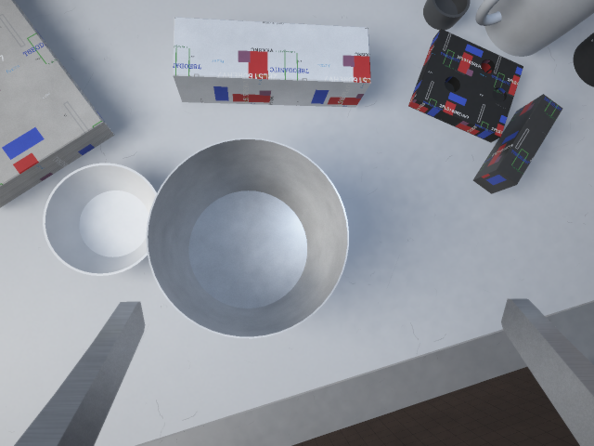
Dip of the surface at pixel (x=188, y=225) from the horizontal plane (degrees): 77
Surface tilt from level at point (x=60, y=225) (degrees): 63
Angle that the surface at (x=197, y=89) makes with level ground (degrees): 90
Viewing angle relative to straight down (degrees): 11
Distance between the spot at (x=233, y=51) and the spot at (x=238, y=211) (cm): 13.5
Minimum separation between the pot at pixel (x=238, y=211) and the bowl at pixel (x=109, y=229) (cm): 1.1
